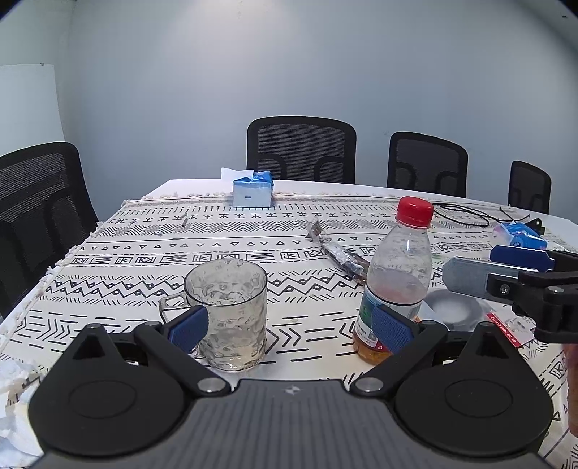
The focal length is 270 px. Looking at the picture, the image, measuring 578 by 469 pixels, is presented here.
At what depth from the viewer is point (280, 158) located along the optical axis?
3.568ft

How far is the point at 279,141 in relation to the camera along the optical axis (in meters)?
1.066

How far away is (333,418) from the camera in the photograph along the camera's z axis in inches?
1.94

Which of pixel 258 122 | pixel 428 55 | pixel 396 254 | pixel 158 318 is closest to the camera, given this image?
pixel 396 254

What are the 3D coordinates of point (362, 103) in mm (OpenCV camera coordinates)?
(473, -941, 1554)

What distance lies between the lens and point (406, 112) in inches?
61.27

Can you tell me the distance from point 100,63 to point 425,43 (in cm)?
240.8

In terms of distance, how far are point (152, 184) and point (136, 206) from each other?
48.13 inches

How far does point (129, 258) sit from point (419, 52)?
205.1cm

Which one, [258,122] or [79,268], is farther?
[258,122]

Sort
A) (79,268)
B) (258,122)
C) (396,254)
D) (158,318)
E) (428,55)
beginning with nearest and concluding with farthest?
(396,254)
(158,318)
(79,268)
(258,122)
(428,55)

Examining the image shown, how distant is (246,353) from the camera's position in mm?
251

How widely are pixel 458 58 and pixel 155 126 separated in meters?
2.266

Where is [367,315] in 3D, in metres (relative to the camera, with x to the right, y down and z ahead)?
(0.076, 0.070, 0.257)

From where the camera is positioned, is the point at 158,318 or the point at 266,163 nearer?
the point at 158,318

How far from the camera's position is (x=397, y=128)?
1.610m

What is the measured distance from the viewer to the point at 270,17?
4.258 ft

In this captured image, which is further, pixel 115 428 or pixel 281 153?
pixel 281 153

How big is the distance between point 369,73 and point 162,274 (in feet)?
5.756

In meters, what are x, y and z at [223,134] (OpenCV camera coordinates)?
(-0.445, -0.736, 1.628)

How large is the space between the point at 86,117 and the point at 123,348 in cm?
229.5

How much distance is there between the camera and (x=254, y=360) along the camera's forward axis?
0.864 ft

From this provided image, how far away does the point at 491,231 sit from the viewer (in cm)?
66.2
